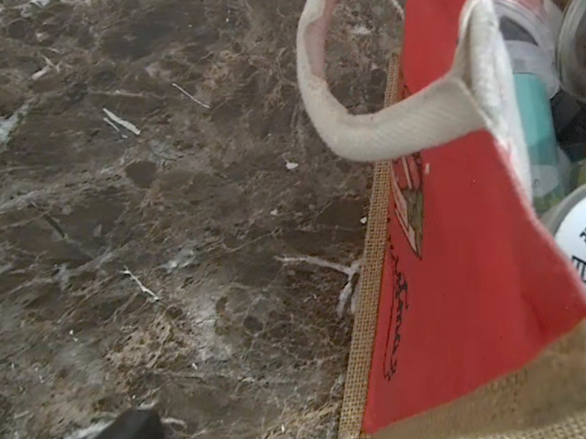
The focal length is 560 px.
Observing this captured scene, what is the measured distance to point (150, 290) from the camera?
34.0 centimetres

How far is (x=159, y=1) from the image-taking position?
40.0 cm

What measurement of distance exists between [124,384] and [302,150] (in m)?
0.15

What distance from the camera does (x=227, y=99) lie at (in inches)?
14.91

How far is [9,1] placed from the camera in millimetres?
394

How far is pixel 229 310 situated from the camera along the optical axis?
0.34 meters

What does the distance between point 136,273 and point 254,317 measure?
0.07 metres

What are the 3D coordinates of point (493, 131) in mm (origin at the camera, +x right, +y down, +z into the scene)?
(43, -17, 112)

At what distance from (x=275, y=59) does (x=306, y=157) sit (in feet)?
0.24

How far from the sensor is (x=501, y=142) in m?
0.11

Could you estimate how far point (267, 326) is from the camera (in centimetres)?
33.5

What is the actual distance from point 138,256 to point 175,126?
0.255 ft

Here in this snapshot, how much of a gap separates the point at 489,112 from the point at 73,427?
0.894 feet

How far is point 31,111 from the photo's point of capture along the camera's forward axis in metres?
0.37

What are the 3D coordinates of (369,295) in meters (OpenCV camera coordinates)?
(0.047, 0.041, 0.335)

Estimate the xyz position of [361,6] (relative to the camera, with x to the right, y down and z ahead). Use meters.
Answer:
(0.052, -0.153, 0.410)

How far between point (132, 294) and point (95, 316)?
19 millimetres

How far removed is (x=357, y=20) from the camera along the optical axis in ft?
1.33
